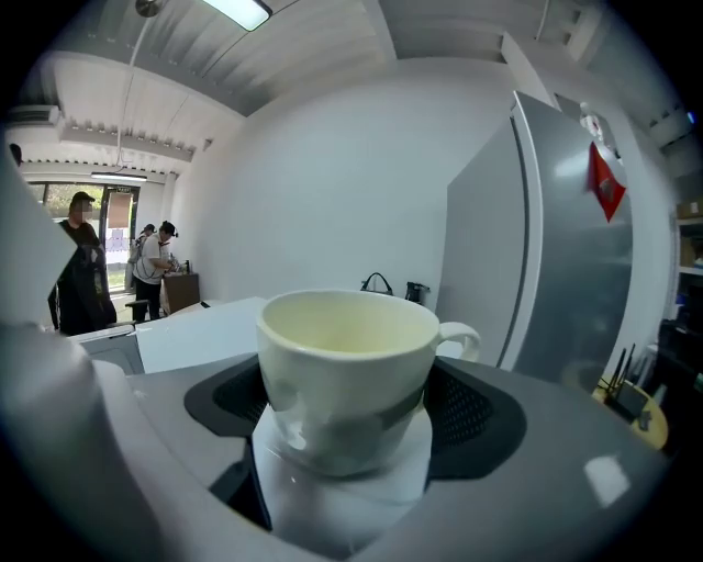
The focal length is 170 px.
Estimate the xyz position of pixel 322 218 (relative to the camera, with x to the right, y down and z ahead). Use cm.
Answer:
(-18.3, -36.1, 103.1)

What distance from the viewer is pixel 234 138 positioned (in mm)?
1408

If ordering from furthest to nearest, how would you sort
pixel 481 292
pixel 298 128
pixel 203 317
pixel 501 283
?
pixel 298 128, pixel 481 292, pixel 501 283, pixel 203 317

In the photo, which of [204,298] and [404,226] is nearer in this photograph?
[404,226]

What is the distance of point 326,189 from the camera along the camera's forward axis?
1.00 m

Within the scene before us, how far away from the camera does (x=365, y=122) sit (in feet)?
2.77

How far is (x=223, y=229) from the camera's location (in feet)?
5.01

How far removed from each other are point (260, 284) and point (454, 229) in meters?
1.42

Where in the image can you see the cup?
[346, 368]

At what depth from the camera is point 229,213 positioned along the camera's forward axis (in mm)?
1463

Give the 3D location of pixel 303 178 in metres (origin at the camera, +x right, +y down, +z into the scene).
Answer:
(-0.333, -0.686, 1.058)

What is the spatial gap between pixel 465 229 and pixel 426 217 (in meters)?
0.35

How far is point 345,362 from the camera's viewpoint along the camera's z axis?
0.06m

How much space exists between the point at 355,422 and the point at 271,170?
1600mm

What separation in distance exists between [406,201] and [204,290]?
8.477ft

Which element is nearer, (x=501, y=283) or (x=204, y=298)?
(x=501, y=283)

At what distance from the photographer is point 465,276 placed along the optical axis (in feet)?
1.53

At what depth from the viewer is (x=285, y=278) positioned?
1203mm
